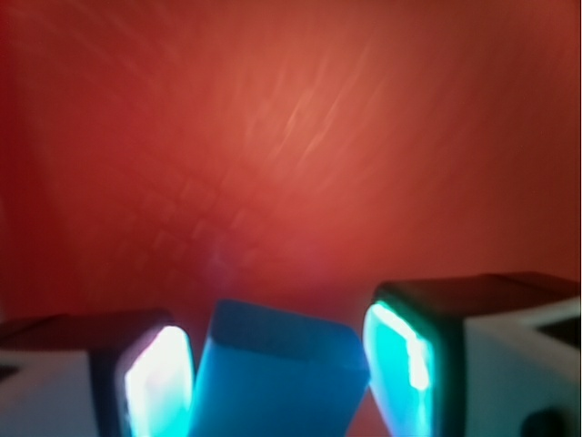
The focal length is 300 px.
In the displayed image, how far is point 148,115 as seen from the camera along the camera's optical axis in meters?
0.095

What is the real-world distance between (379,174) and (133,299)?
94 millimetres

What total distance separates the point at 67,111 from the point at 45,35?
28 mm

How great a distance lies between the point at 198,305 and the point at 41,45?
102 millimetres

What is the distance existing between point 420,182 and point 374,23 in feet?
0.185

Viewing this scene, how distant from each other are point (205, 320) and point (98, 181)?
58 mm

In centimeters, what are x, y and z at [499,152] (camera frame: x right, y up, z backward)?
(8.2, 2.6, -10.4)

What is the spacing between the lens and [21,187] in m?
0.094

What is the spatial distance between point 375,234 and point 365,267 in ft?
0.039

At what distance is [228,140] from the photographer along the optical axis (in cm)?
9.8

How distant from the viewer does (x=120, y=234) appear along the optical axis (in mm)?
98

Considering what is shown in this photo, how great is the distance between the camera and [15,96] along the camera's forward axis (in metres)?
0.091

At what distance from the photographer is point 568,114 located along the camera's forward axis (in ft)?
0.344

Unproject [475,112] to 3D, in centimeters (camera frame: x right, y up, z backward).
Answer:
(7.1, 3.9, -10.2)

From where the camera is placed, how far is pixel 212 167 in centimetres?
9.8

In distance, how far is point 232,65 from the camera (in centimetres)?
9.5

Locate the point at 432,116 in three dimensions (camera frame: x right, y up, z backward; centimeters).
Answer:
(5.4, 3.7, -10.1)

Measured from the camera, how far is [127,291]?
99mm
